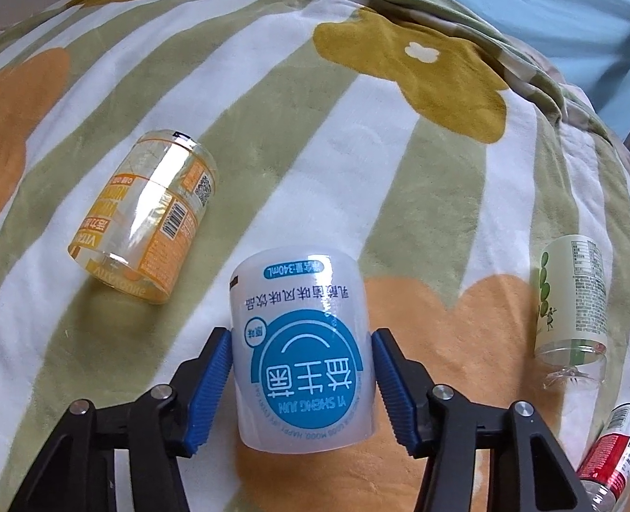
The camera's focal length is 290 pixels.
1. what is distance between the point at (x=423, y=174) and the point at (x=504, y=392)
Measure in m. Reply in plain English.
A string stretched from the point at (x=423, y=174) to the point at (x=504, y=392) would measure 0.162 metres.
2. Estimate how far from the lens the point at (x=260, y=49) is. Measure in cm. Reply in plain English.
The point at (x=260, y=49) appears at a camera distance of 23.3 centimetres.
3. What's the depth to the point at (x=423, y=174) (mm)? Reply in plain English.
The distance between the lens and the point at (x=423, y=174) is 200 millimetres.
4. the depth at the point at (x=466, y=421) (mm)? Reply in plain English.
Along the camera's viewing axis, the point at (x=466, y=421) is 63 millimetres out.
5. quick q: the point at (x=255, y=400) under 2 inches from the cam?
No
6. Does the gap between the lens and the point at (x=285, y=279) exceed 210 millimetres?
No
